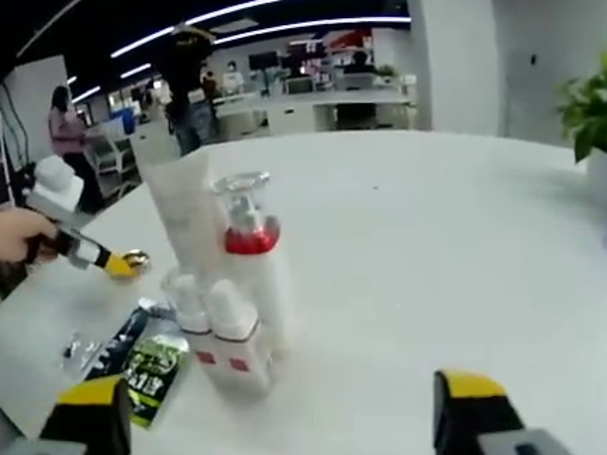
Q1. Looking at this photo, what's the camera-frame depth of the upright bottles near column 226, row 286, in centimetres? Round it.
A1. around 18 cm

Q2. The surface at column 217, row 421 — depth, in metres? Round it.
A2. around 0.20 m

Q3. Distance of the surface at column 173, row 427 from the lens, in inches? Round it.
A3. around 8 in

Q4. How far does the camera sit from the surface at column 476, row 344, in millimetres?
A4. around 235 mm

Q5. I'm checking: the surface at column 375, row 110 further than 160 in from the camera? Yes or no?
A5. no

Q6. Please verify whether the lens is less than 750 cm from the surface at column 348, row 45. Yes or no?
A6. yes

